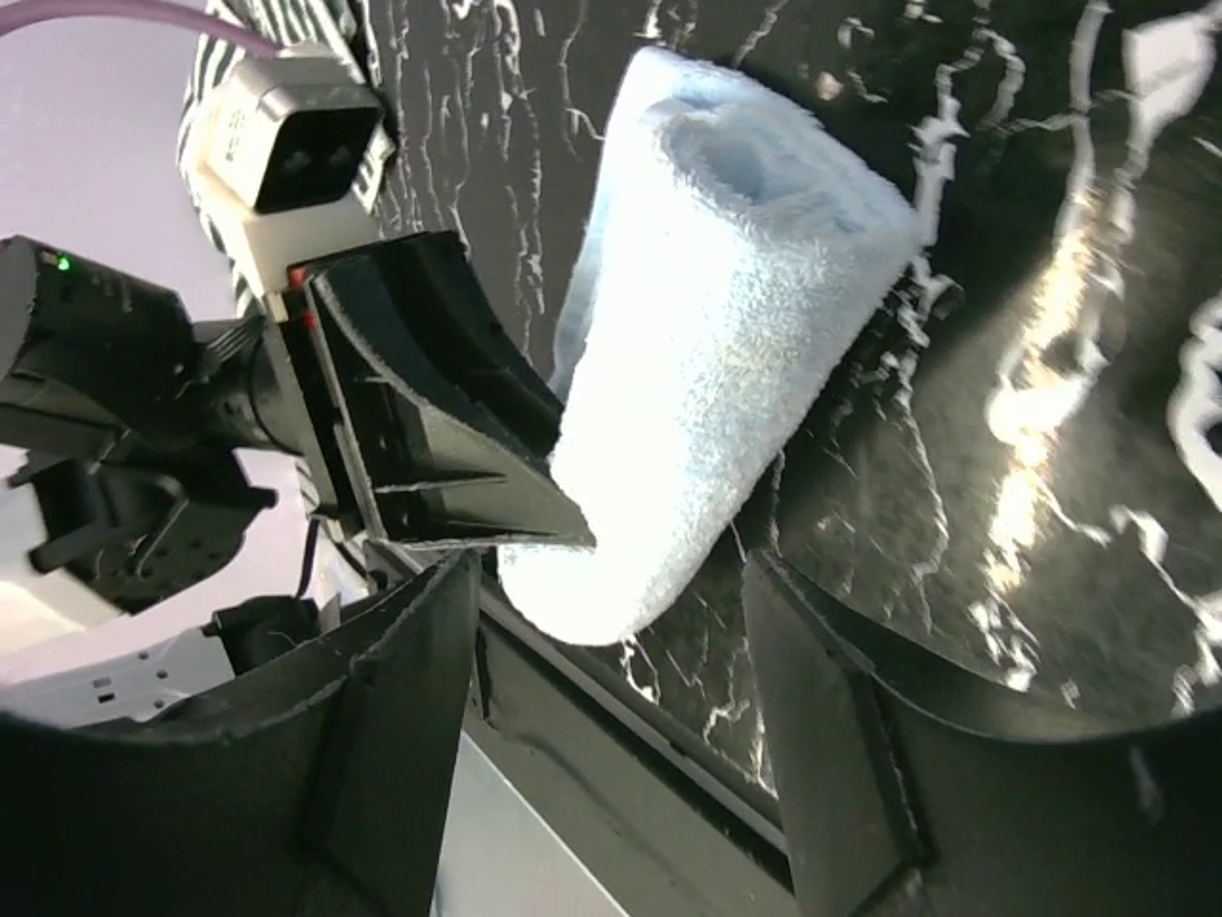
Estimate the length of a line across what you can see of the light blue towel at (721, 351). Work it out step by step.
Physical span ≈ 16.6 cm
Opposite edges: (654, 620), (785, 99)
Span in pixels = √((785 − 654)² + (620 − 99)²) = 537 px
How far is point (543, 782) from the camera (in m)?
0.474
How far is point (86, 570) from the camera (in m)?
0.307
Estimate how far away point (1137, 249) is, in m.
0.156
